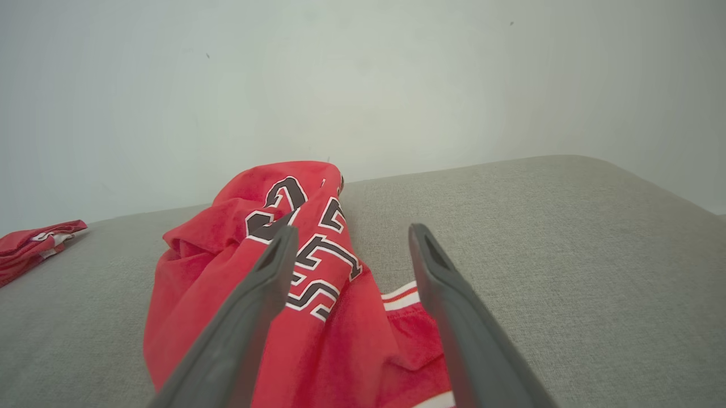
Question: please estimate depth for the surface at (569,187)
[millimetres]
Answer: 347 millimetres

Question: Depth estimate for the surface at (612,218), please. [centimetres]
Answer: 27.8 centimetres

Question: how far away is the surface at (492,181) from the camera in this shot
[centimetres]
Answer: 39.3 centimetres

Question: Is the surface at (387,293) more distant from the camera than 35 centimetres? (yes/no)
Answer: no

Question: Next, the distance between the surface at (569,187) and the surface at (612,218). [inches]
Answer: 3.2 inches

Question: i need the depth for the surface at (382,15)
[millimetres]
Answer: 497 millimetres

